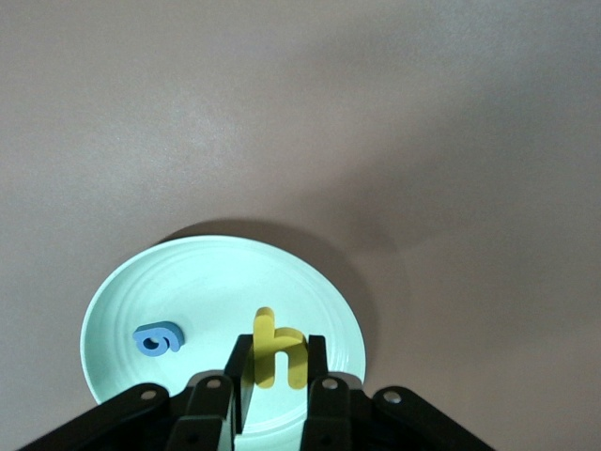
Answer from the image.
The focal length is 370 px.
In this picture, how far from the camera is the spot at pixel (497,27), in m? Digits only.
0.214
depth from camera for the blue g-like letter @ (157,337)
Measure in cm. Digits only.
26.6
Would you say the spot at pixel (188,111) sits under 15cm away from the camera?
no
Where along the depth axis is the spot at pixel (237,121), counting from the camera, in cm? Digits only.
23.0
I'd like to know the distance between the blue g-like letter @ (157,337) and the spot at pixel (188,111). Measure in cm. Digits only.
16.2
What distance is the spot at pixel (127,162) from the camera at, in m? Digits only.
0.237
